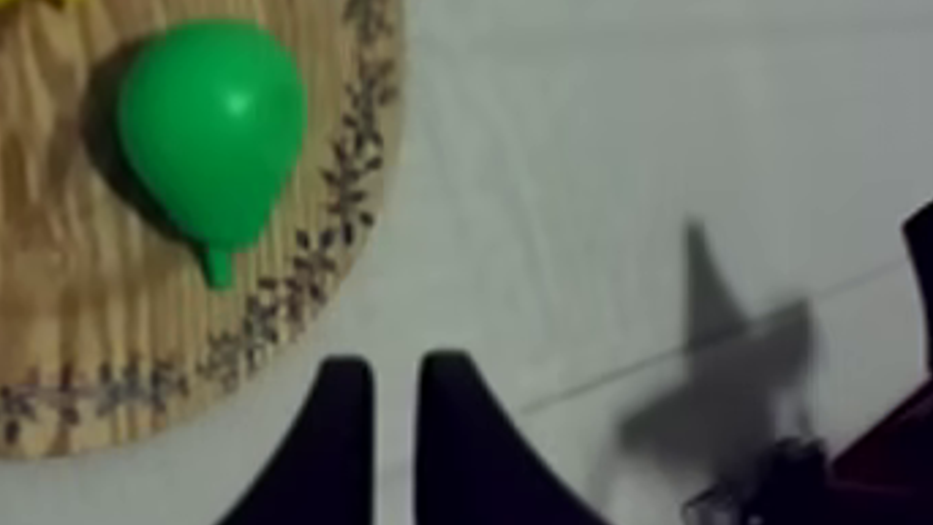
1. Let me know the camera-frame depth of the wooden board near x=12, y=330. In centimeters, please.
35.8 cm
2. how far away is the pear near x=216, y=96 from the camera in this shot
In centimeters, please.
35.8 cm
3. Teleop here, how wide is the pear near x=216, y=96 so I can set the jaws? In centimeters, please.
6.6 cm
